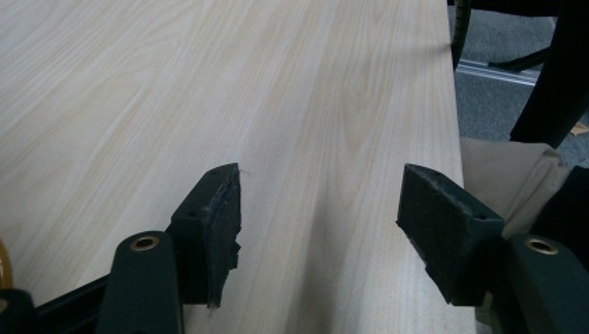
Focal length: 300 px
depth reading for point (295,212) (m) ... 0.169
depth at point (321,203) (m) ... 0.173
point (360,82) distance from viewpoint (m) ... 0.231
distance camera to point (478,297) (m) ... 0.075
